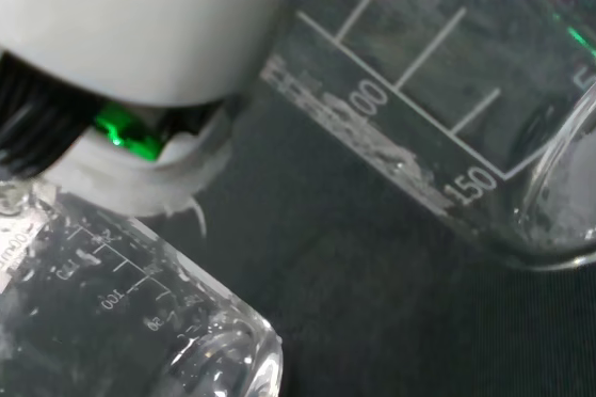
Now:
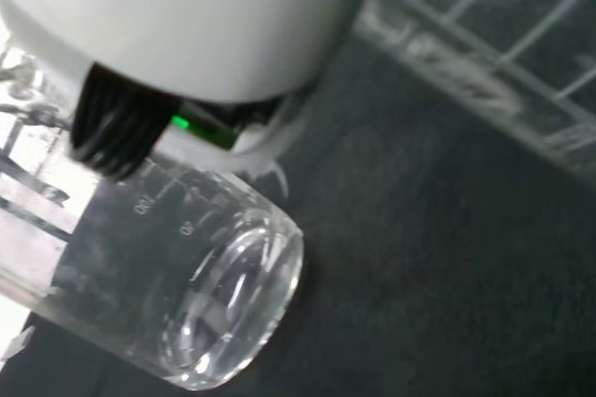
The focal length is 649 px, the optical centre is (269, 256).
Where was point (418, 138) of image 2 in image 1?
[406, 255]
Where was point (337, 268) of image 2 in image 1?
[322, 386]
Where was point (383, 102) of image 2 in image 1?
[365, 209]
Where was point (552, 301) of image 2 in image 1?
out of view
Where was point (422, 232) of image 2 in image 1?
[418, 361]
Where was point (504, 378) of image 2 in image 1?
out of view
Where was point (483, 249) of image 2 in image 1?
[489, 393]
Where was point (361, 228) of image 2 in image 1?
[348, 345]
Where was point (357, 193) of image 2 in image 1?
[341, 304]
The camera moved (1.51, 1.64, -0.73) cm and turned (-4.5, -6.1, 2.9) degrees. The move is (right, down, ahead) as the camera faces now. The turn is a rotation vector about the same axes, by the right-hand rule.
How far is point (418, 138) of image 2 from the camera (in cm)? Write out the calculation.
Match in image 1: (406, 255)
Lens distortion: small
Without the rotation = (406, 255) rotated by (4.5, 6.1, -2.9) degrees = (479, 194)
Parallax in x = 479 − 418 = 61 px
Pixels from centre = 479 − 269 = 210 px
Depth = (focal length × move right − pixels from centre × move ahead) ÷ parallax = (649 × 1.51 − 210 × (-0.73)) ÷ 61 = (979.99 − (-153.3)) ÷ 61 = 1133.29 ÷ 61 = 18.6 cm
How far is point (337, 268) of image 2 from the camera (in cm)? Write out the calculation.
Match in image 1: (322, 386)
Lens distortion: small
Without the rotation = (322, 386) rotated by (4.5, 6.1, -2.9) degrees = (397, 331)
Parallax in y = 331 − 268 = 63 px
Pixels from centre = 331 − 256 = 75 px
Depth = (focal length × move down − pixels from centre × move ahead) ÷ parallax = (649 × 1.64 − 75 × (-0.73)) ÷ 63 = (1064.36 − (-54.75)) ÷ 63 = 1119.11 ÷ 63 = 17.8 cm
